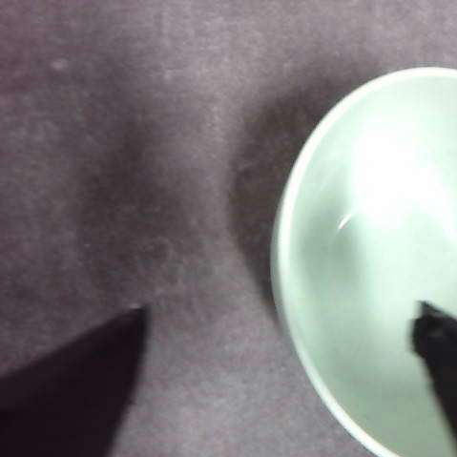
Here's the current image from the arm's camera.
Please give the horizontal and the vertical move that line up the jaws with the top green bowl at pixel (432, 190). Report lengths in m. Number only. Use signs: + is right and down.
+0.07, -0.02
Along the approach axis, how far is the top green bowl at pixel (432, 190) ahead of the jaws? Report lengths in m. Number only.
0.09
